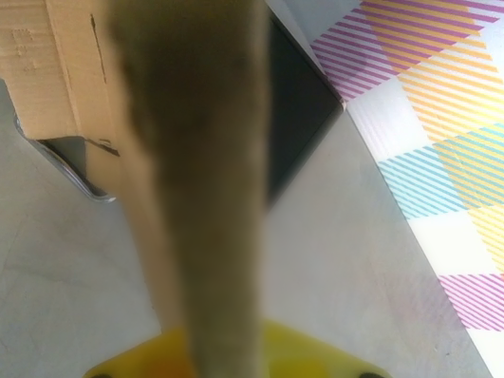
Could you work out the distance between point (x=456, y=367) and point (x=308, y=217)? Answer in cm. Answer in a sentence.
Point (x=456, y=367) and point (x=308, y=217) sit about 29.9 cm from each other.
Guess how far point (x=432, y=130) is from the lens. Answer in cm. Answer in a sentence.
The camera is separated from point (x=432, y=130) by 42.6 cm.
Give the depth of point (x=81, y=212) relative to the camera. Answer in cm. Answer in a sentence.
The camera sees point (x=81, y=212) at a depth of 29.9 cm.
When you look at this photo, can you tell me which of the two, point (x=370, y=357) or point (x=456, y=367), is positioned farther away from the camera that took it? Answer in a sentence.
Of point (x=370, y=357) and point (x=456, y=367), the one with the larger depth is point (x=456, y=367).
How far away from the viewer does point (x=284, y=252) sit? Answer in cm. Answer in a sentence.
From the lens, point (x=284, y=252) is about 39.5 cm away.
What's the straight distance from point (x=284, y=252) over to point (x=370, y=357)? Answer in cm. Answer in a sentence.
distance from point (x=284, y=252) to point (x=370, y=357) is roughly 16.5 cm
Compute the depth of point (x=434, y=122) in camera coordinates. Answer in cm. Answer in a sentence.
The depth of point (x=434, y=122) is 42.0 cm.
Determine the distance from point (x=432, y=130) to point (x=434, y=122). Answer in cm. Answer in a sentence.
The distance separating point (x=432, y=130) and point (x=434, y=122) is roughly 0.9 cm.
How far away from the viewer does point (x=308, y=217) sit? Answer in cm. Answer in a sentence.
The camera sees point (x=308, y=217) at a depth of 42.1 cm.
